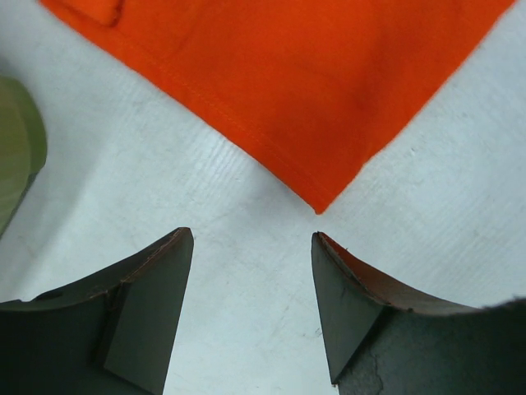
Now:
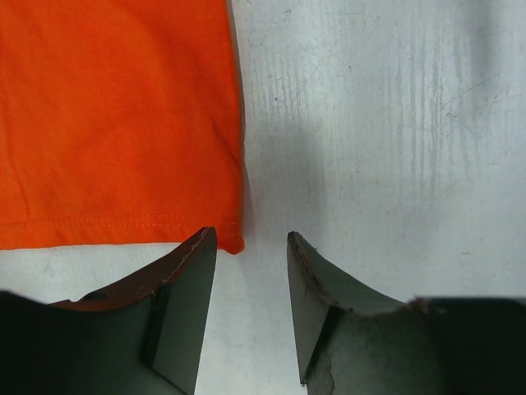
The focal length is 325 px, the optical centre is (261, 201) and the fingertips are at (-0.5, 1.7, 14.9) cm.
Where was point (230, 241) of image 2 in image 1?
[319, 203]
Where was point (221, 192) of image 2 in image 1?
[337, 171]
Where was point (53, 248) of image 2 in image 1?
[165, 96]
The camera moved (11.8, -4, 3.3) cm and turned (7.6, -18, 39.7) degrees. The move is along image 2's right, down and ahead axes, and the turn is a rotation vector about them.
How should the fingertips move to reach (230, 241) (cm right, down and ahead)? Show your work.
Match in image 1: (319, 203)
Lens distortion: small
Corrected for the turn = (319, 203) rotated by (-7.6, 18, -39.7) degrees = (427, 167)
Disparity in x = 427 - 230 = 197 px
Pixels from centre = 427 - 261 = 166 px
Depth = (focal length × move right - pixels from centre × move ahead) / disparity = (325 × 11.8 - 166 × 3.3) / 197 = (3835 - 547.8) / 197 = 3287.2 / 197 = 16.7 cm
Right of the camera = (x - centre x) × depth / focal length = (230 - 261) × 16.7 / 325 = -1.6 cm
Down from the camera = (y - centre y) × depth / focal length = (241 - 201) × 16.7 / 325 = 2.1 cm
Offset = (right, down, depth) - fingertips = (-1.6, 2.1, 16.7) - (-0.5, 1.7, 14.9) = (-1.1, 0.4, 1.8) cm
Between the fingers? maybe
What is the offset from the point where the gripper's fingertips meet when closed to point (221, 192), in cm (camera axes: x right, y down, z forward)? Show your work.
Match in image 1: (337, 171)
Lens distortion: small
Corrected for the turn = (337, 171) rotated by (-7.6, 18, -39.7) degrees = (419, 128)
Disparity in x = 419 - 221 = 198 px
Pixels from centre = 419 - 261 = 158 px
Depth = (focal length × move right - pixels from centre × move ahead) / disparity = (325 × 11.8 - 158 × 3.3) / 198 = (3835 - 521.4) / 198 = 3313.6 / 198 = 16.7 cm
Right of the camera = (x - centre x) × depth / focal length = (221 - 261) × 16.7 / 325 = -2.1 cm
Down from the camera = (y - centre y) × depth / focal length = (192 - 201) × 16.7 / 325 = -0.5 cm
Offset = (right, down, depth) - fingertips = (-2.1, -0.5, 16.7) - (-0.5, 1.7, 14.9) = (-1.6, -2.2, 1.8) cm
Between the fingers? no
